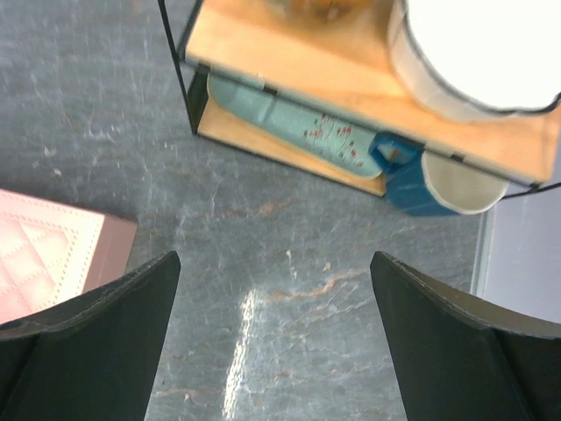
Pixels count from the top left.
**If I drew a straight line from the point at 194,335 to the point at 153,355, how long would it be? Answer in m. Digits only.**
0.268

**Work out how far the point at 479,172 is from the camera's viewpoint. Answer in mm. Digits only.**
287

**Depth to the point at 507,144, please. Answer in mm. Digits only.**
256

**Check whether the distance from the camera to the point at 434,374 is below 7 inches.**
Yes

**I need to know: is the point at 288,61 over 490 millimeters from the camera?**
No

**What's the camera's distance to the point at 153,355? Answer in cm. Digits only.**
11.9

